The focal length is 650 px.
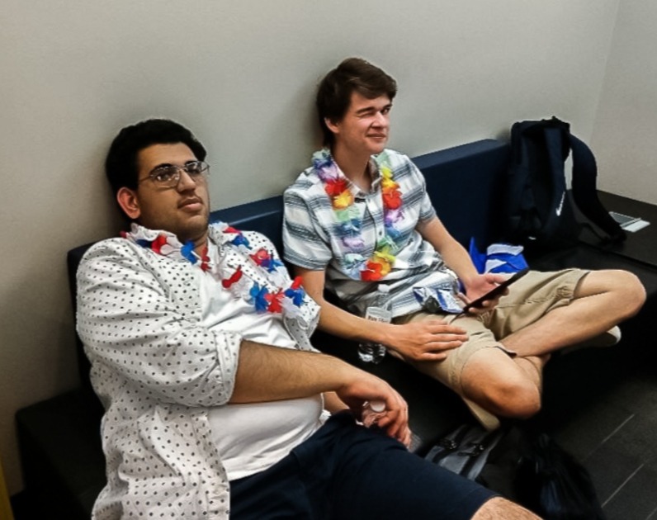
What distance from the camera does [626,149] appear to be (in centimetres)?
329

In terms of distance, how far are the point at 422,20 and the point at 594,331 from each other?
121cm

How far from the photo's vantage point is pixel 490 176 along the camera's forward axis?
103 inches

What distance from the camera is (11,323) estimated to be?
161cm

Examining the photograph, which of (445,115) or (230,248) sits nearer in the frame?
(230,248)

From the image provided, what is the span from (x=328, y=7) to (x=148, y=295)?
1143 mm

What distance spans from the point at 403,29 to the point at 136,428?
160 centimetres

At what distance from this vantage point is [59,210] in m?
1.60

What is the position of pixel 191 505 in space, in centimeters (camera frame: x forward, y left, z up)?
(123, 26, -47)

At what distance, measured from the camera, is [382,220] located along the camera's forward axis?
6.79 ft

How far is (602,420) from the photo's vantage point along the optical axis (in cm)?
237

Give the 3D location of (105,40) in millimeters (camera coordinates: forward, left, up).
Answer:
(1539, 531, 523)

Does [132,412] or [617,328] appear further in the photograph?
[617,328]

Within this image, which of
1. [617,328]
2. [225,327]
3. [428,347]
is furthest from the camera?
[617,328]

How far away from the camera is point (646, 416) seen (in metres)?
2.41

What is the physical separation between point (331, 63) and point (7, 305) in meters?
1.18

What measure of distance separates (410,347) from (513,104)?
1.48 meters

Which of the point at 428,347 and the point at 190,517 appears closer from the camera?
the point at 190,517

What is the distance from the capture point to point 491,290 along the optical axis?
2031 millimetres

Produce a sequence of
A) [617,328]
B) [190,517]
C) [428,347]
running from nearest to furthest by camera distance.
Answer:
[190,517] → [428,347] → [617,328]

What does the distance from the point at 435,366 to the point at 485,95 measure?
1339mm

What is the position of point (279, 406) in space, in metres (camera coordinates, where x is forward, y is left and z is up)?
(1.38, 0.10, -0.31)

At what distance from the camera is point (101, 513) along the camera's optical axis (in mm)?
1289
